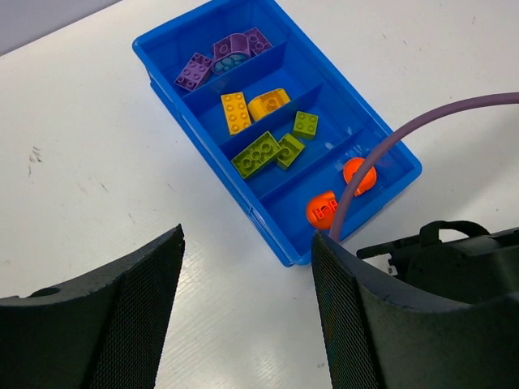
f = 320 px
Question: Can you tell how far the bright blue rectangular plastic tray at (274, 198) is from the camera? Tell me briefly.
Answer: The camera is 436 millimeters from the bright blue rectangular plastic tray at (274, 198).

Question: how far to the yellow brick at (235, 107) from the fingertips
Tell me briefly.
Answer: That's about 333 millimeters.

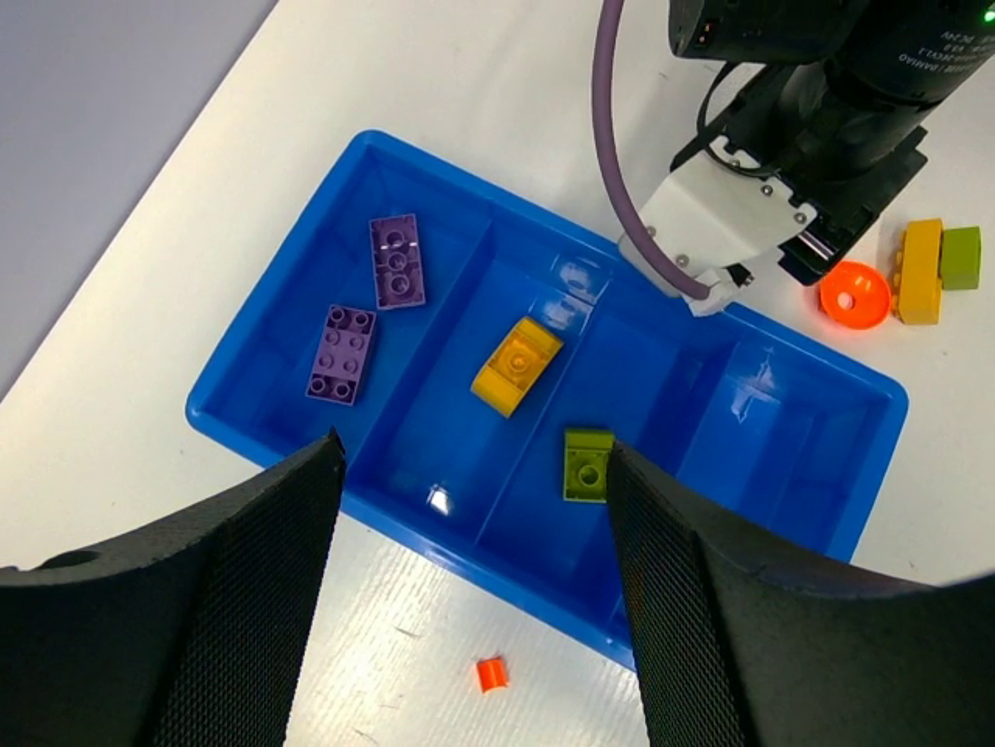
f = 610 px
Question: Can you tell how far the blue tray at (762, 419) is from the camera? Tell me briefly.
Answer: The camera is 404 millimeters from the blue tray at (762, 419).

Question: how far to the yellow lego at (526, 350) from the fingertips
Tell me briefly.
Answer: That's about 248 millimeters.

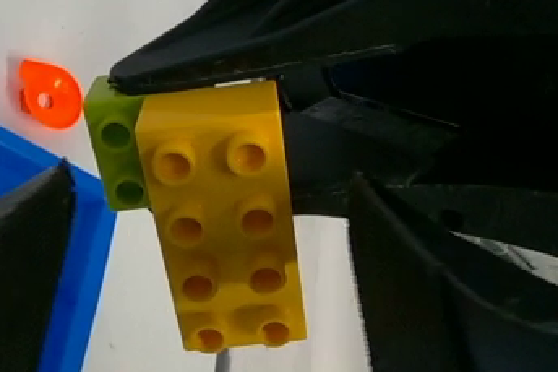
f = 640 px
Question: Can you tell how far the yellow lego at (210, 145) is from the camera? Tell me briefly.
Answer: The camera is 136 millimeters from the yellow lego at (210, 145).

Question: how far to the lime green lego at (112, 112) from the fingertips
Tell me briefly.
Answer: That's about 28 millimeters.

